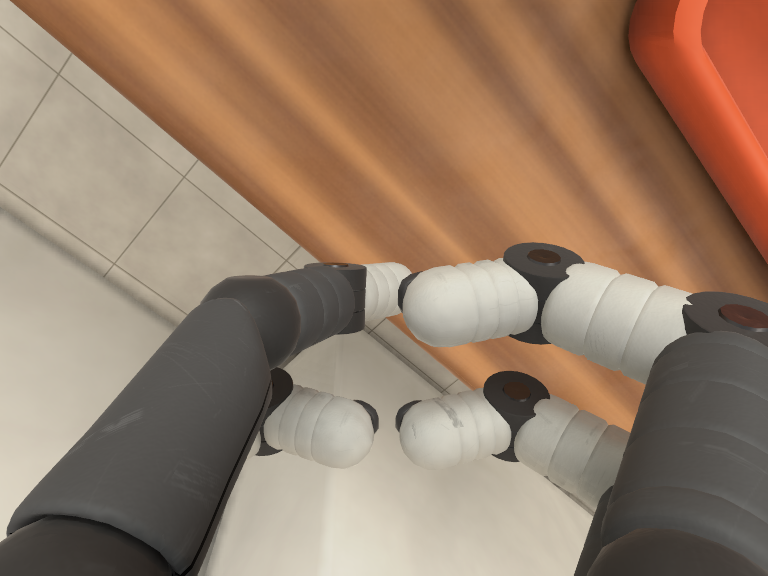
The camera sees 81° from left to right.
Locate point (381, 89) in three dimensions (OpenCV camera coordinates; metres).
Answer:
(-0.001, -0.104, 0.235)

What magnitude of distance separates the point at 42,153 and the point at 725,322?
4.143 feet

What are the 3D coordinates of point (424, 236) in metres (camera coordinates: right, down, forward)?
(0.024, -0.031, 0.273)

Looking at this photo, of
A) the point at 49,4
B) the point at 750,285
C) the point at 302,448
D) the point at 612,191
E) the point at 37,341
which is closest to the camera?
the point at 302,448

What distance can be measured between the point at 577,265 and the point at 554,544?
135.8 cm

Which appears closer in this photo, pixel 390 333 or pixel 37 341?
pixel 37 341

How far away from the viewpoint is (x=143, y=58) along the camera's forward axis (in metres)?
0.224

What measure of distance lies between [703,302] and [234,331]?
78 mm

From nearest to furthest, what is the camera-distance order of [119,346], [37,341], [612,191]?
[612,191] → [37,341] → [119,346]

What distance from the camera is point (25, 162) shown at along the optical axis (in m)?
1.001

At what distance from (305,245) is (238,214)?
868mm

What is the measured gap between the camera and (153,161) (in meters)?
1.013

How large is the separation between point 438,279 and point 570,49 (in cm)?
20.7

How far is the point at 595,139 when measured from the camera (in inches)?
9.91

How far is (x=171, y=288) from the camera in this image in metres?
1.152

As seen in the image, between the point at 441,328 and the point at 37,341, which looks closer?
the point at 441,328

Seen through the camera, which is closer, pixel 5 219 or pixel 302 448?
pixel 302 448

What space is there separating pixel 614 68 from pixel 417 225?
0.131 meters

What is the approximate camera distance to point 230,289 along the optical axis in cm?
7.9

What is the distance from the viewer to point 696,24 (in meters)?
0.189

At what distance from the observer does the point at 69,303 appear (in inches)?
39.43

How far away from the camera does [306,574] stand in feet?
1.989

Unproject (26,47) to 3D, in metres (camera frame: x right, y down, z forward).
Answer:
(-0.717, -0.483, 0.904)
